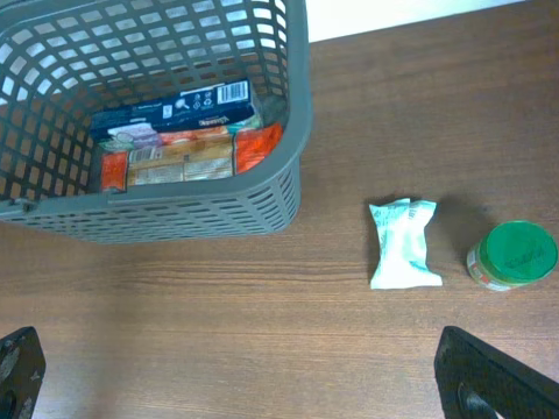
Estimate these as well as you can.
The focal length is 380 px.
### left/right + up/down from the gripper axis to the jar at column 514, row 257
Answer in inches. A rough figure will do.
right 11; down 6

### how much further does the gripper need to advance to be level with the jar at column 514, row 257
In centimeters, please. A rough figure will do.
27

